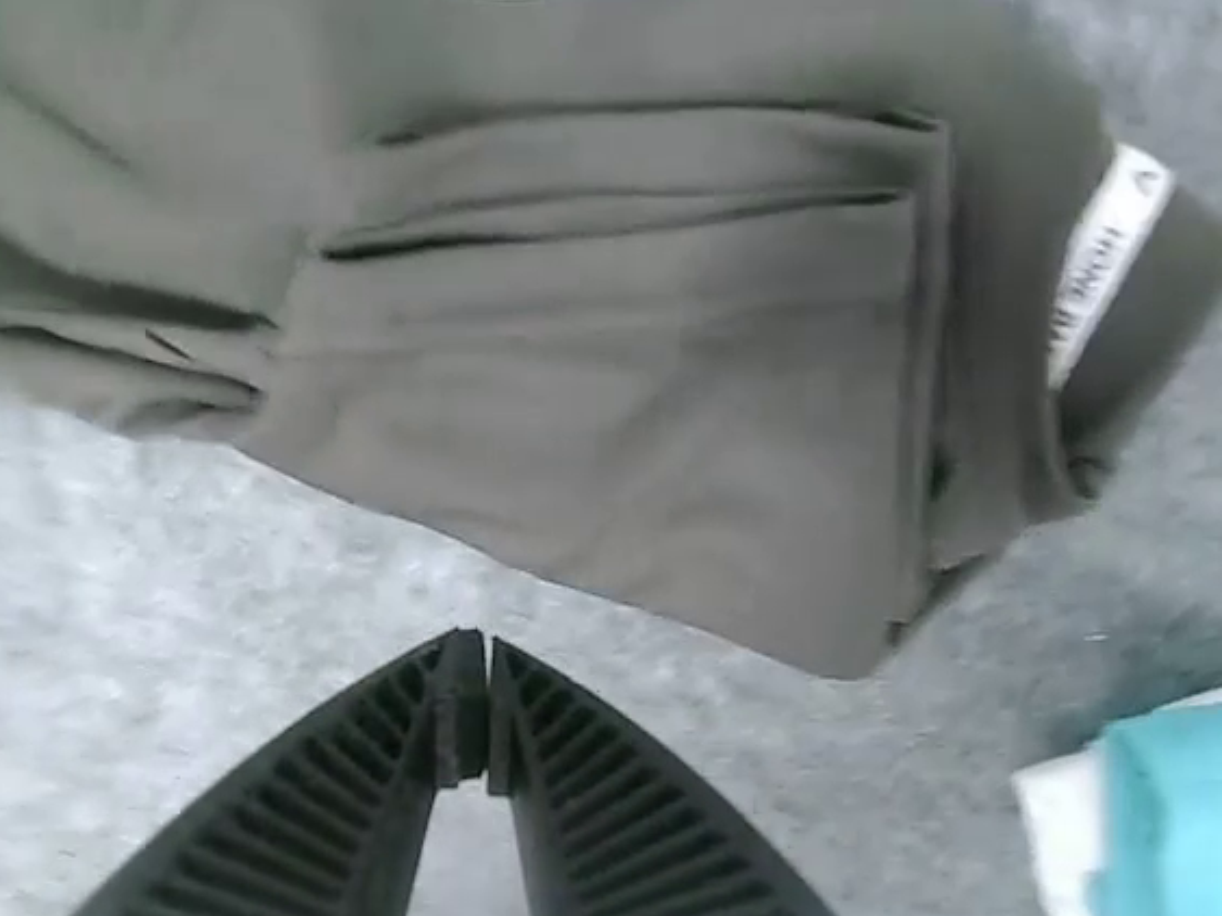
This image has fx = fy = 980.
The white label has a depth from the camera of 18.8 cm.
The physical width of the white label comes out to 1.2 cm.
